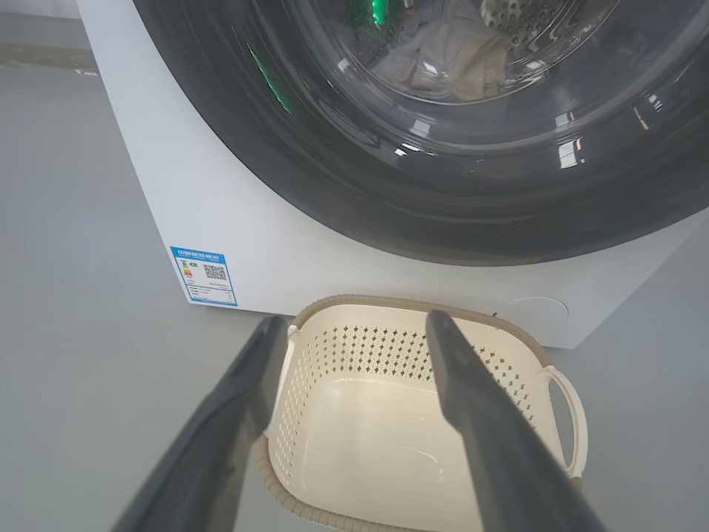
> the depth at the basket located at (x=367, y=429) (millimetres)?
The basket located at (x=367, y=429) sits about 431 millimetres away.
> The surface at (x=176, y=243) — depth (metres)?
Around 0.414 metres.
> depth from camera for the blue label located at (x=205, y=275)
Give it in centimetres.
Approximately 45.2 centimetres.
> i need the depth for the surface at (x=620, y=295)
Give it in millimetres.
About 424 millimetres from the camera.
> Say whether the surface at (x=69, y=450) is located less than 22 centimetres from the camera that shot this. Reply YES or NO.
NO
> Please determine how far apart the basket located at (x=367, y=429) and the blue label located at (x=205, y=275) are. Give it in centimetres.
About 27.0 centimetres, straight-line.
